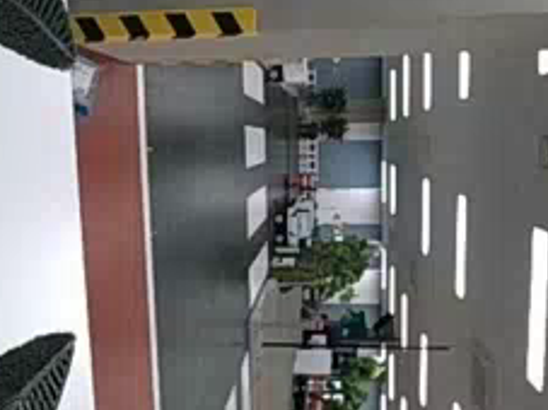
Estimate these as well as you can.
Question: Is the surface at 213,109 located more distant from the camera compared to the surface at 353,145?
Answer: No.

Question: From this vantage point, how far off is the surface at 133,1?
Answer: 2.04 m.

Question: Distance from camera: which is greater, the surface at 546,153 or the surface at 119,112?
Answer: The surface at 546,153.

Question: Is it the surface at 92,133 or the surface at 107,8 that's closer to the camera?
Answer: The surface at 107,8.

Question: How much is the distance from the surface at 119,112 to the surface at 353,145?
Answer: 8.56 m.

